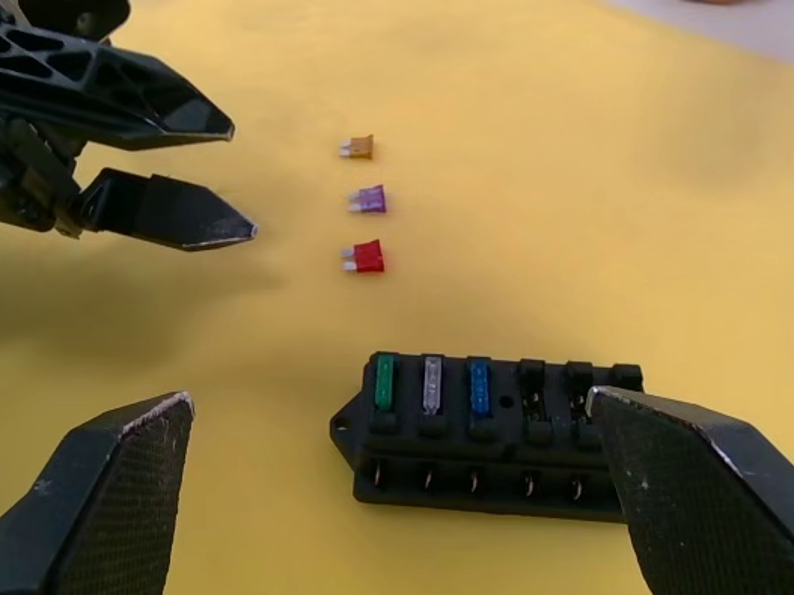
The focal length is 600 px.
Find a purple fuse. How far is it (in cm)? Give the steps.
Pixel: (369, 198)
Edge pixels: (348, 198), (386, 198)
Size in the image = 386 - 348 = 38 px
Physical size ≈ 1.9 cm
Depth = focal length * physical size / size in the image = 600 * 1.9 / 38 = 30.0 cm
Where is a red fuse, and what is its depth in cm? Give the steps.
Pixel: (366, 256)
Edge pixels: (344, 260), (382, 255)
Size in the image = sqrt((382 - 344)^2 + (260 - 255)^2) = 38 px
Physical size ≈ 1.7 cm
Depth = focal length * physical size / size in the image = 600 * 1.7 / 38 = 26.8 cm
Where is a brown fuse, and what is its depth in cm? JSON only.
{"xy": [360, 146], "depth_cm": 32.1}
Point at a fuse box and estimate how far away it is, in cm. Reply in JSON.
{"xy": [499, 439], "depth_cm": 18.4}
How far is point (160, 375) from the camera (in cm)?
22.5
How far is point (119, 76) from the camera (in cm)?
18.4
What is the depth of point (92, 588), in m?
0.063
